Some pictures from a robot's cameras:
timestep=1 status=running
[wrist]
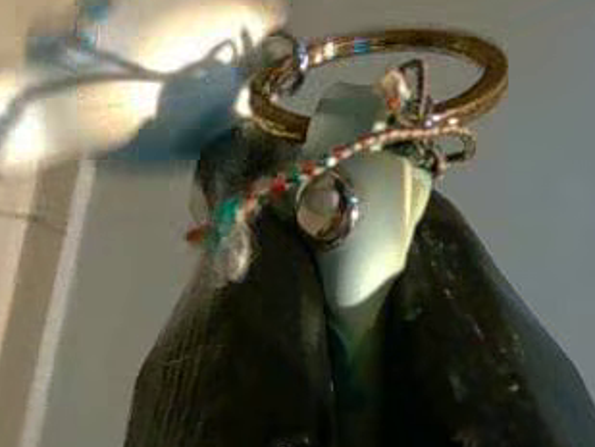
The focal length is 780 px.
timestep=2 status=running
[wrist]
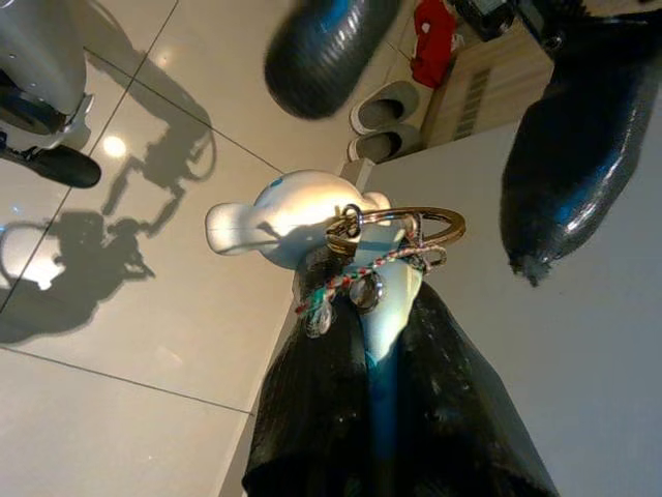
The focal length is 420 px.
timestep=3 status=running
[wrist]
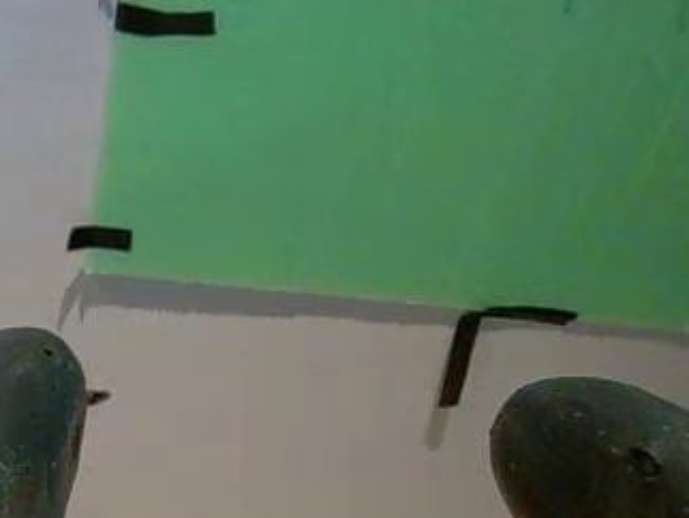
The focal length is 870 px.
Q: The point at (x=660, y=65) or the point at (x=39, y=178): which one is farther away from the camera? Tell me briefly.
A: The point at (x=660, y=65).
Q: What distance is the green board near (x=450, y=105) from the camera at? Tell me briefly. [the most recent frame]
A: The camera is 601 mm from the green board near (x=450, y=105).
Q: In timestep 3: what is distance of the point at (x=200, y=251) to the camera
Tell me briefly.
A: The camera is 601 mm from the point at (x=200, y=251).
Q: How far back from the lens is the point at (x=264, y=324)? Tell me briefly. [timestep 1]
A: About 67 mm from the camera.
